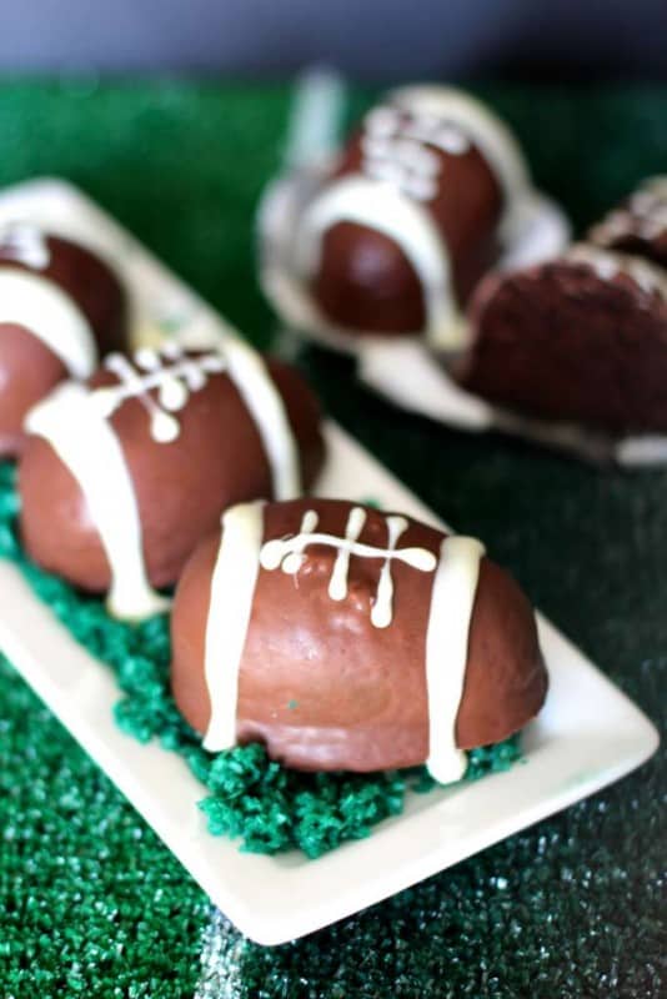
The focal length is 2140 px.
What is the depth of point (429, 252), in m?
0.537
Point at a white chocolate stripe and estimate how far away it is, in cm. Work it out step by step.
Position in the image: (231, 617)
Edge pixels: (214, 752), (244, 505)
Span in the image = sqrt((244 - 214)^2 + (752 - 505)^2) = 249 px
Actual span ≈ 4.7 cm
Distance = focal length * actual span / span in the image = 2140 * 4.7 / 249 = 40.4 cm
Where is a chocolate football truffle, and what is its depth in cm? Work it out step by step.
Position in the image: (351, 641)
Edge pixels: (175, 611), (546, 674)
Span in the image = sqrt((546 - 175)^2 + (674 - 611)^2) = 376 px
Actual span ≈ 7.1 cm
Distance = focal length * actual span / span in the image = 2140 * 7.1 / 376 = 40.4 cm
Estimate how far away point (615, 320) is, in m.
0.512
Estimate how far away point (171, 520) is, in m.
0.447
